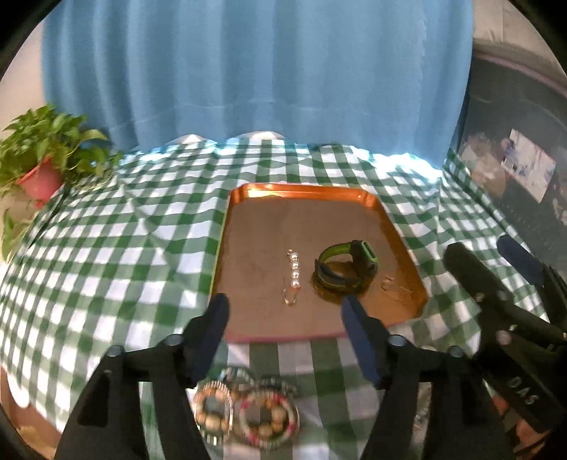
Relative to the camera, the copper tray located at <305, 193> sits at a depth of 36.6 cm.
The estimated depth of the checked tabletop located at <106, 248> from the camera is 26.2 cm.
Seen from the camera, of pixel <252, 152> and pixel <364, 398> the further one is pixel <252, 152>.
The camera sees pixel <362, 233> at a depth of 31.4 cm.
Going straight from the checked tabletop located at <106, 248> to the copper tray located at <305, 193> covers 34.7 cm.
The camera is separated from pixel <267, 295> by 23.6 cm.
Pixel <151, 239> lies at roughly 26.9 cm from the camera.
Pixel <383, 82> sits 35.2 cm from the camera.
